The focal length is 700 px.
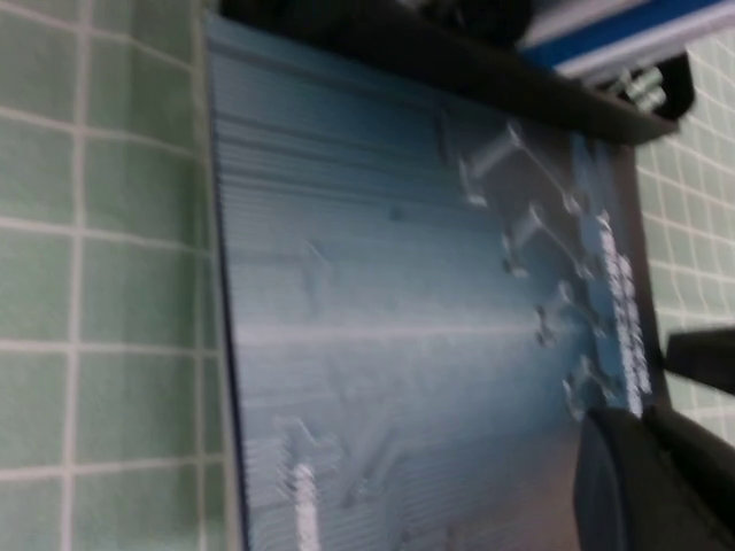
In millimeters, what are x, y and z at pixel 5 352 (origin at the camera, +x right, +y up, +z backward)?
(-124, -24, -241)

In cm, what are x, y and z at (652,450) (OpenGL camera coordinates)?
(3.9, -2.3, -9.6)

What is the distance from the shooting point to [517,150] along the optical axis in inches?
13.38

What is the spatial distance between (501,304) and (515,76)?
100 millimetres

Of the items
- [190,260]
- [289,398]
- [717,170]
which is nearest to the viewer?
[289,398]

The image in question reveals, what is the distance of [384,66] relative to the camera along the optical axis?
28.6cm

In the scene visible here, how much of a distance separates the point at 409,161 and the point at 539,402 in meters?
0.119

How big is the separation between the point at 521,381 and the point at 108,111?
0.678 feet

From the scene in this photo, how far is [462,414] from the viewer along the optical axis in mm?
270

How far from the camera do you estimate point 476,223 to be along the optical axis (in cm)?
30.5

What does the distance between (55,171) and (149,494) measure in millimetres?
128

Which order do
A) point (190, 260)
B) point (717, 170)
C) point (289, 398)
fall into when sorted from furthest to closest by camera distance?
point (717, 170) > point (190, 260) > point (289, 398)

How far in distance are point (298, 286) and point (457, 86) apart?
0.134m

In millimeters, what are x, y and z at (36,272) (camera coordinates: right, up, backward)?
(-121, 3, -255)

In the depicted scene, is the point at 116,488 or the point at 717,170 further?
the point at 717,170

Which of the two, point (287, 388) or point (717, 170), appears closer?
point (287, 388)

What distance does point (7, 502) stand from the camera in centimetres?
23.1

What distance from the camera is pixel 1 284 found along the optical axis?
0.246m

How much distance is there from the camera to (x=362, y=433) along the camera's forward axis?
0.772ft

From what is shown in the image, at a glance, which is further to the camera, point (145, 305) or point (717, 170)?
point (717, 170)

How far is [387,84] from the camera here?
287mm

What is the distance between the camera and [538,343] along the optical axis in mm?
315

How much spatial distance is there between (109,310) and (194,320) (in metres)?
0.036
